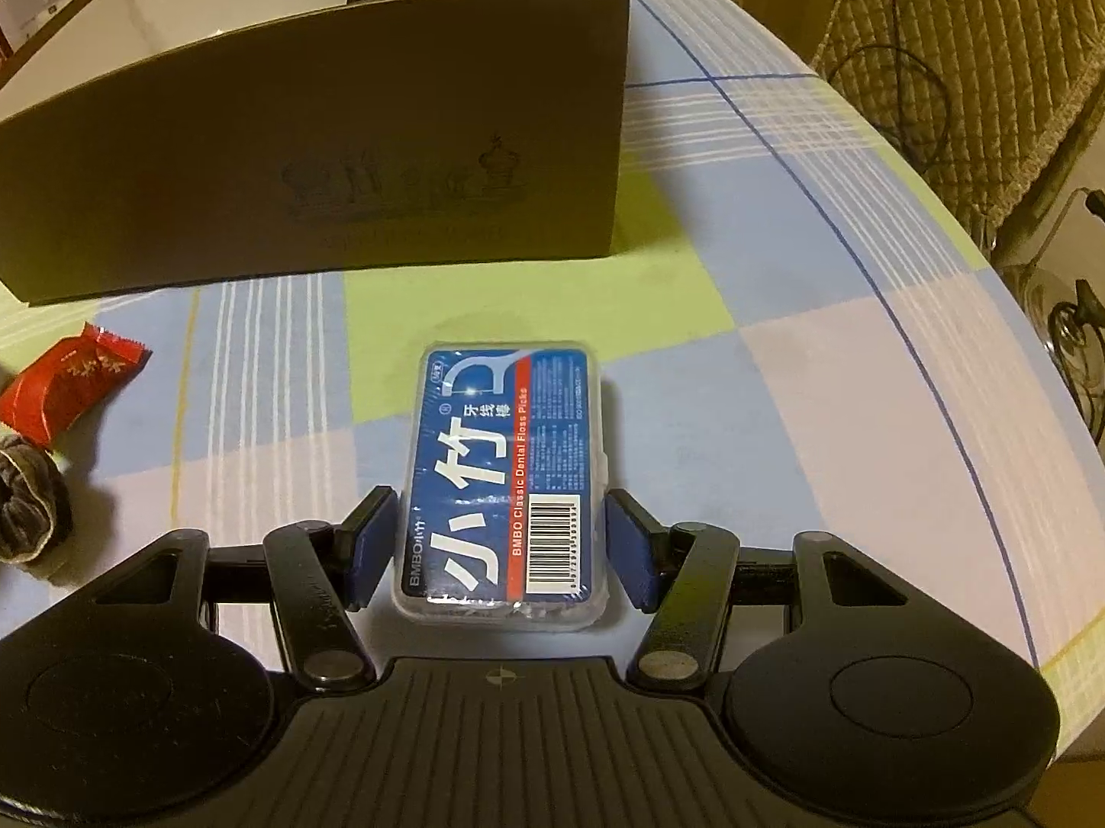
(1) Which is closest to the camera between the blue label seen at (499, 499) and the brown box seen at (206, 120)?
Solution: blue label
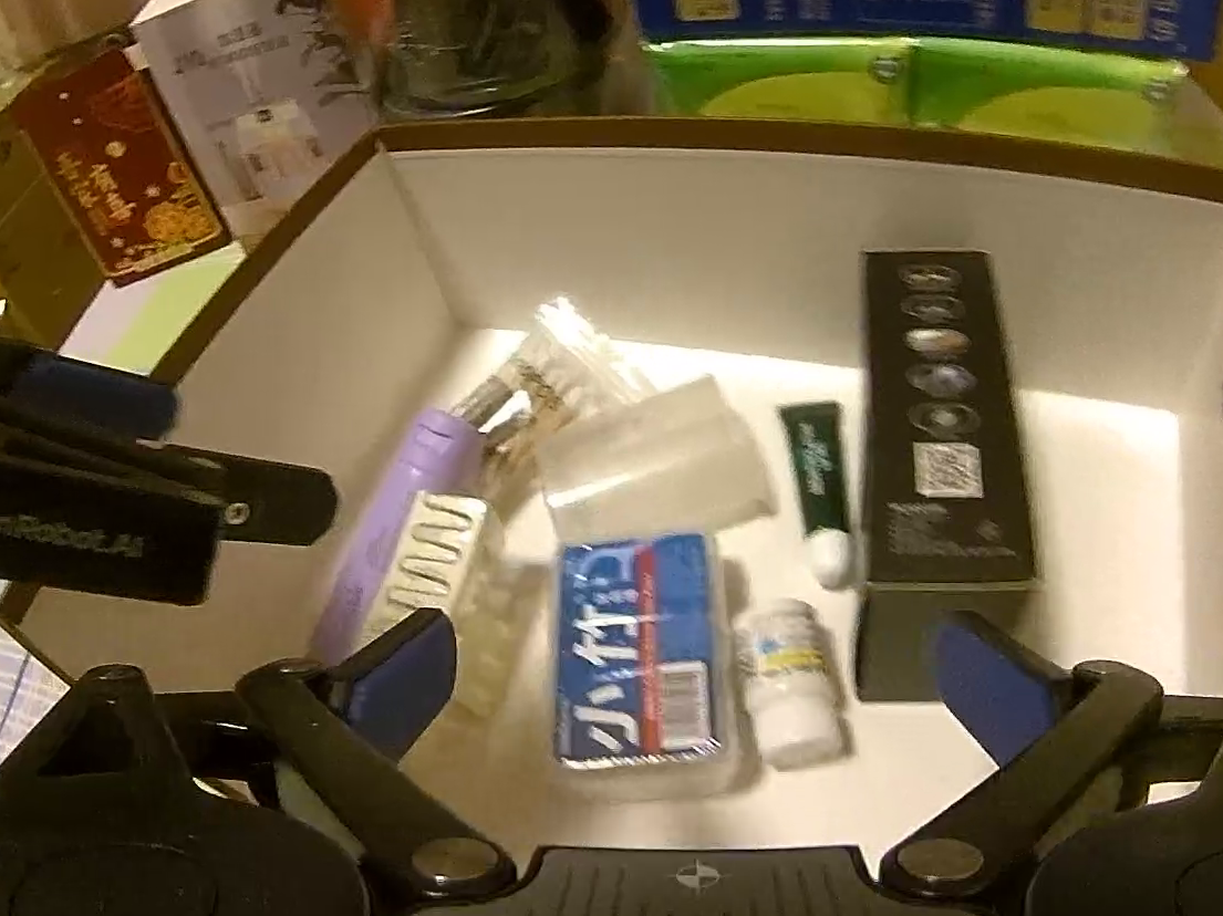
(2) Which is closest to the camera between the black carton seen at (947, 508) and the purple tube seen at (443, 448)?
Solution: black carton
